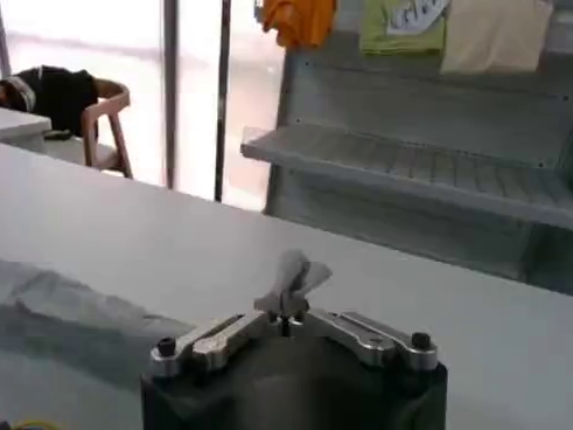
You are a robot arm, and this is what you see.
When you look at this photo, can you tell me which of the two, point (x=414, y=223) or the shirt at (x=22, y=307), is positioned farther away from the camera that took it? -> point (x=414, y=223)
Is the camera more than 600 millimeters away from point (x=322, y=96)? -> yes
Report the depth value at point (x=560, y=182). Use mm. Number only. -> 1104
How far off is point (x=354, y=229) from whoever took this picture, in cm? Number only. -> 145.8
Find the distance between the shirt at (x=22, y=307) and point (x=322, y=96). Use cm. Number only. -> 120.2
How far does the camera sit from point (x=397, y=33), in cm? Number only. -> 89.1
